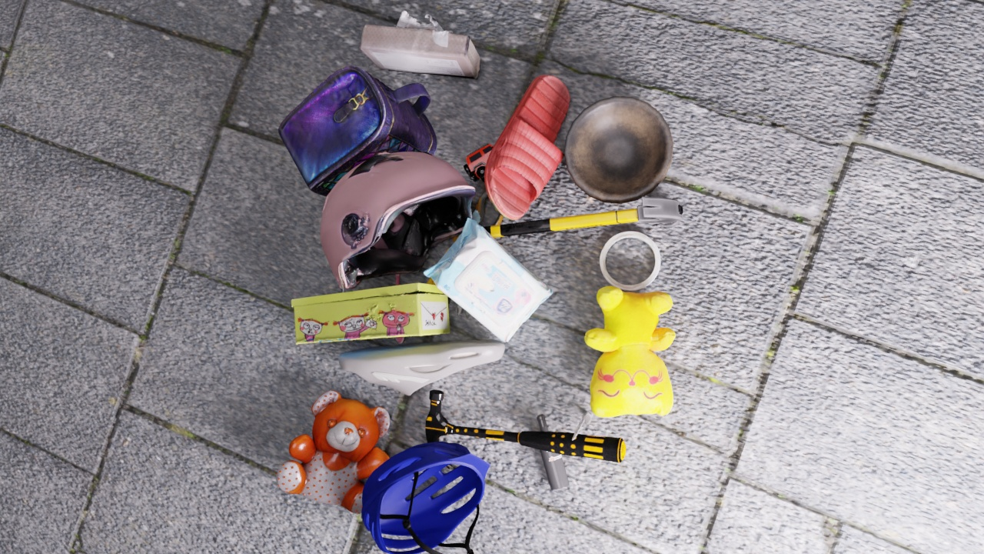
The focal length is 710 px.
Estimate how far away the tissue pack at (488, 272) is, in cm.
107.4
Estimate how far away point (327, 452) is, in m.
1.077
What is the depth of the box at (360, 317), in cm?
110.6
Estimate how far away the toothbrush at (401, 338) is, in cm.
116.6
